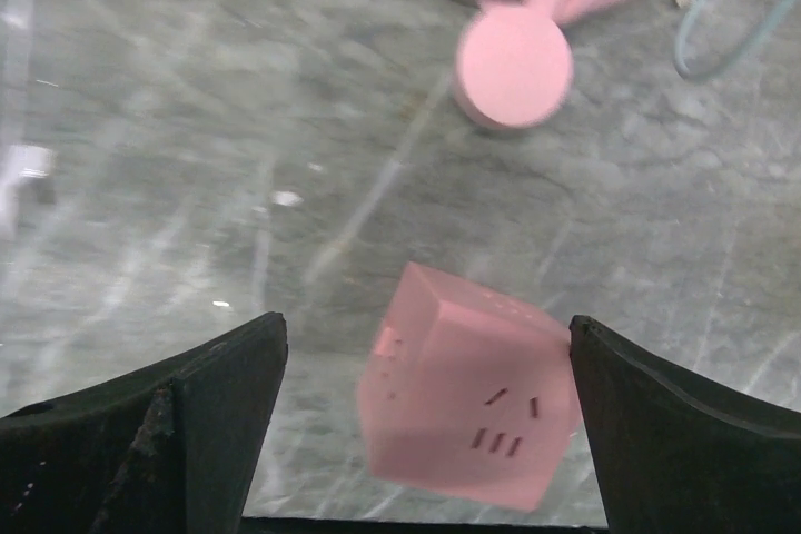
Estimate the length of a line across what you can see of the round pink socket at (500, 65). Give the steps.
Real span ≈ 3.7 cm
Edges: (456, 64), (571, 69)
Apparent span = sqrt((571 - 456)^2 + (69 - 64)^2) = 115 px
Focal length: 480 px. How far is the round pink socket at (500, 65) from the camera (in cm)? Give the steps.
Depth = focal length * real span / apparent span = 480 * 3.7 / 115 = 15.4 cm
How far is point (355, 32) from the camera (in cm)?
16.8
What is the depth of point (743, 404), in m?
0.08
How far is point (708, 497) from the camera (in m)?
0.07
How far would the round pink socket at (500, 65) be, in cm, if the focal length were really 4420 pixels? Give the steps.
Depth = focal length * real span / apparent span = 4420 * 3.7 / 115 = 142.2 cm
